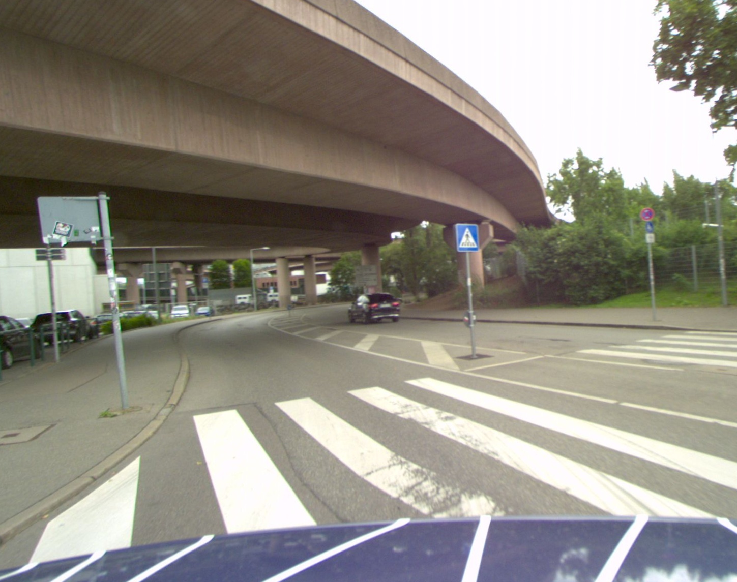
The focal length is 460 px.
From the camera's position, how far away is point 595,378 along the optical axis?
24.7ft

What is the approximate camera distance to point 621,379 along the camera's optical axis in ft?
23.7

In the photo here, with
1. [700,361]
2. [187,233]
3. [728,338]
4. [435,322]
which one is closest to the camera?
[700,361]

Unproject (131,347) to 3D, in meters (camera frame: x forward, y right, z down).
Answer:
(19.91, -8.23, 2.08)

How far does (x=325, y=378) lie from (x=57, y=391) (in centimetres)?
505

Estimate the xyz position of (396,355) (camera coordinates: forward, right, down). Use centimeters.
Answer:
(1240, 87, 168)

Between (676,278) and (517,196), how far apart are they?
797 inches

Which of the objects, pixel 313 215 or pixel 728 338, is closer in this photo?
pixel 728 338

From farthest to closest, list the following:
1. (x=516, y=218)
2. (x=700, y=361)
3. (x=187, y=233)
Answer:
(x=516, y=218) > (x=187, y=233) > (x=700, y=361)

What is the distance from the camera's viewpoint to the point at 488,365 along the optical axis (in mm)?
10062

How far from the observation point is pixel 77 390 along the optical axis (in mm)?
10520

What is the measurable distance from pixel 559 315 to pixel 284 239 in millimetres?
23152

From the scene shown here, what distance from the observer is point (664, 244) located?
20014 mm

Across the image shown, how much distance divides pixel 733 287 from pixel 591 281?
6439 millimetres

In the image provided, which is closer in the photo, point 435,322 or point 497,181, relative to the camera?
point 435,322

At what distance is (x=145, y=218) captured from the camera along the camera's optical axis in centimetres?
2465

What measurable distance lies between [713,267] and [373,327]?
16442 millimetres

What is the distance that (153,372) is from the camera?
39.6ft

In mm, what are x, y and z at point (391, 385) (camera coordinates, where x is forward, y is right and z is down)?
(8512, 505, 1692)

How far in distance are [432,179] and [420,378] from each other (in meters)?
17.0

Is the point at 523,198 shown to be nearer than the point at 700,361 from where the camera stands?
No

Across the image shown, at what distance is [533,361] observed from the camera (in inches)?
388

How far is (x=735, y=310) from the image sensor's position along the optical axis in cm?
1437
